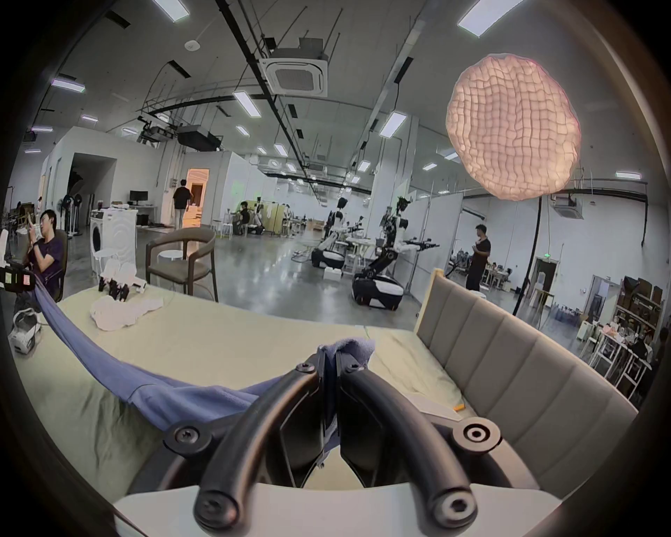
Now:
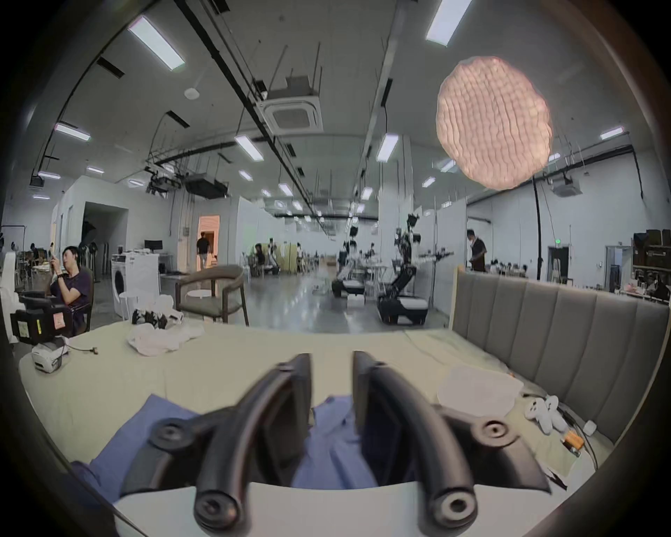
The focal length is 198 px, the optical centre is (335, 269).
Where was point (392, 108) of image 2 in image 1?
[405, 86]
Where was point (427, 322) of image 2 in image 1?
[399, 308]
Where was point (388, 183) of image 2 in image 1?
[388, 159]
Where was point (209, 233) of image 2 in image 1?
[198, 185]
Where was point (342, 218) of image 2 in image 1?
[335, 186]
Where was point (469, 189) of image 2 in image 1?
[470, 182]
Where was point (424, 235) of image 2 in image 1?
[413, 221]
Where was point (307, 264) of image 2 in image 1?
[292, 227]
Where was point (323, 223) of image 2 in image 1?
[315, 188]
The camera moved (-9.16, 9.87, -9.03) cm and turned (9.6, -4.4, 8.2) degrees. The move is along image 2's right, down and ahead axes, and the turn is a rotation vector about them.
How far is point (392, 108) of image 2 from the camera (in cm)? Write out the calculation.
In image 1: (405, 86)
Lens distortion: too large to triangulate
Depth by eye ≈ 409.4 cm
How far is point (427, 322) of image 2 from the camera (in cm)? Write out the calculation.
In image 1: (399, 308)
Lens distortion: too large to triangulate
Depth by eye ≈ 262.4 cm
